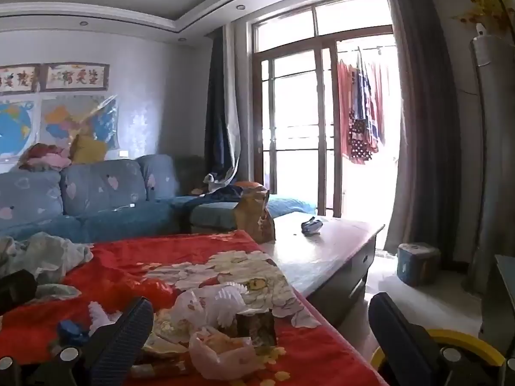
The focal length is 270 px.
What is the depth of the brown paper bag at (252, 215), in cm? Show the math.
Real size ≈ 16.2 cm
Edge pixels: (234, 218), (268, 213)
Size in pixels = √((268 - 234)² + (218 - 213)²) = 34 px
Distance = focal length × real size / size in pixels = 270 × 16.2 / 34 = 128.6 cm
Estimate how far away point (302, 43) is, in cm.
236.8
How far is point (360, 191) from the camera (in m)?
2.740
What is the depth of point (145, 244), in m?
0.772
